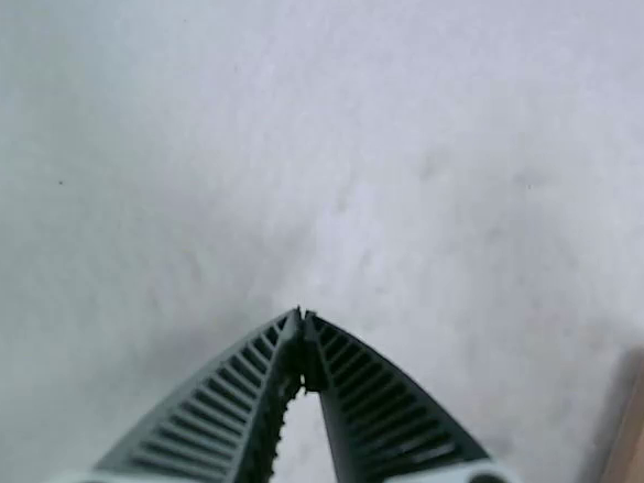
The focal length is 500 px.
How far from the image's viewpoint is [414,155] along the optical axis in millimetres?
161

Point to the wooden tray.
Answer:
(642, 425)

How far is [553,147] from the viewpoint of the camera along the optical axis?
166 millimetres

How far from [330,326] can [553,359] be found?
0.270ft

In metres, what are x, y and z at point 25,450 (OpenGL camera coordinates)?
(-0.082, -0.058, -0.139)

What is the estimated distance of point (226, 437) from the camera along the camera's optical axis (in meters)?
0.09

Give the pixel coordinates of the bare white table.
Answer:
(308,106)

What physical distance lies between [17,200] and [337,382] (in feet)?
0.36

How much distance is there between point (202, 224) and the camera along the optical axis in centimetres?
15.2

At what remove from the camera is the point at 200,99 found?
0.16 metres

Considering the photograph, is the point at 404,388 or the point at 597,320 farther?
the point at 597,320

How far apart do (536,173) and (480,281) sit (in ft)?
0.14

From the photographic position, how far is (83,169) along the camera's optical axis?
0.496ft

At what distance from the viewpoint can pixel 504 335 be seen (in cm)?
15.6

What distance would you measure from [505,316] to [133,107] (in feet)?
0.44

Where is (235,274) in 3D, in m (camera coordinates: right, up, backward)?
(-0.026, -0.010, -0.151)

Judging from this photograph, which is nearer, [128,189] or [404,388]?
[404,388]

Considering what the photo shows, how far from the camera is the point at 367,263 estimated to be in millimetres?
155
